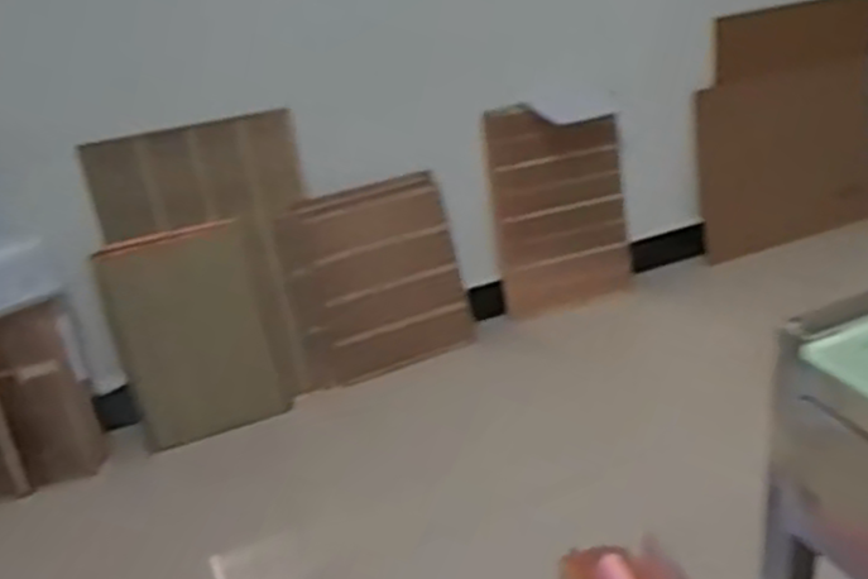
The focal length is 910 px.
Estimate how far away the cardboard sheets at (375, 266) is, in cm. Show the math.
Opposite edges: (351, 189), (397, 367)
Real span ≈ 39.6 cm
Apparent span = √((397 - 351)² + (367 - 189)²) = 184 px
Distance from the camera = focal length · real span / apparent span = 910 · 39.6 / 184 = 195.8 cm
